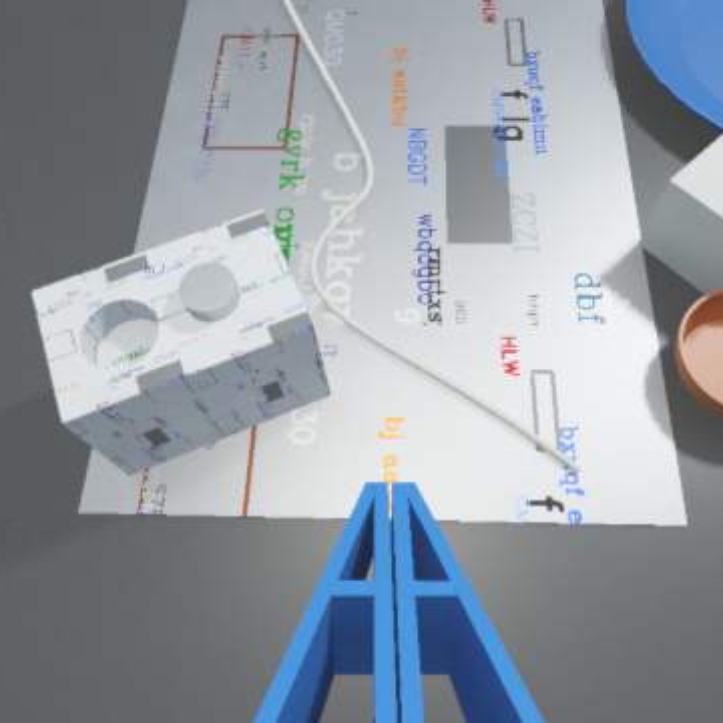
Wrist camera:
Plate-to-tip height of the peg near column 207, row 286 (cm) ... 0.9
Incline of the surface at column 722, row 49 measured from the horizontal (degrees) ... 0
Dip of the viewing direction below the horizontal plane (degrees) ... 64
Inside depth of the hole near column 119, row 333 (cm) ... 1.7
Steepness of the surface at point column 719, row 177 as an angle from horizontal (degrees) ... 0
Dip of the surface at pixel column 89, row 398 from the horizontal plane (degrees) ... 1
